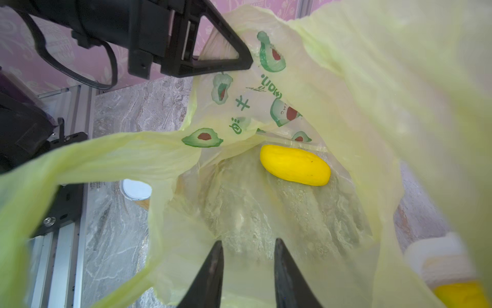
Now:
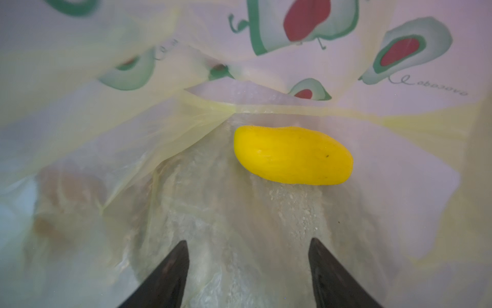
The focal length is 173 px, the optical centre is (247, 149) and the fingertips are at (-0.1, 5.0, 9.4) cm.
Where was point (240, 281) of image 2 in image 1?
[260, 227]
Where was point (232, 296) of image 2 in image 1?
[256, 235]
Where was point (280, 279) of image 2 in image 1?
[286, 227]
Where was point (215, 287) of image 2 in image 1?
[246, 229]
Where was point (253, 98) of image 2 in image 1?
[274, 136]
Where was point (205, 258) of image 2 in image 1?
[240, 214]
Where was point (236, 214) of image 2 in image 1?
[257, 192]
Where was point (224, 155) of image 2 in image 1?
[249, 161]
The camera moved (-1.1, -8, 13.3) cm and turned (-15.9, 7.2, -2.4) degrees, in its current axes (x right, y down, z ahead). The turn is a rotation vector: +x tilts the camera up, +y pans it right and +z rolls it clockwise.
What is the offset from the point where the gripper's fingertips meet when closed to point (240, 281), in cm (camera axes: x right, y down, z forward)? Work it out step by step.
In image 1: (260, 227)
Lens distortion: small
Corrected for the turn = (260, 227) rotated by (15.9, -7.2, 2.4) degrees = (236, 174)
Disparity in y = 174 − 281 = -107 px
Pixels from centre = 174 − 149 = 25 px
Depth = (focal length × move down − pixels from centre × move ahead) ÷ disparity = (173 × (-8) − 25 × 13.3) ÷ (-107) = (-1384 − 332.5) ÷ (-107) = -1716.5 ÷ (-107) = 16.0 cm
Right of the camera ≈ -0.7 cm
Down from the camera ≈ 11.4 cm
From the fingertips = (right, down, depth) − fingertips = (-0.7, 11.4, 16.0) − (-0.1, 5.0, 9.4) = (-0.6, 6.4, 6.6) cm
Between the fingers? no
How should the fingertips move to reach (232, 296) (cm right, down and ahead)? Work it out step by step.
In image 1: (256, 235)
Lens distortion: small
Corrected for the turn = (256, 235) rotated by (15.9, -7.2, 2.4) degrees = (232, 181)
Disparity in y = 181 − 296 = -115 px
Pixels from centre = 181 − 149 = 32 px
Depth = (focal length × move down − pixels from centre × move ahead) ÷ disparity = (173 × (-8) − 32 × 13.3) ÷ (-115) = (-1384 − 425.6) ÷ (-115) = -1809.6 ÷ (-115) = 15.7 cm
Right of the camera ≈ -1.4 cm
Down from the camera ≈ 12.5 cm
From the fingertips = (right, down, depth) − fingertips = (-1.4, 12.5, 15.7) − (-0.1, 5.0, 9.4) = (-1.3, 7.5, 6.3) cm
Between the fingers? no
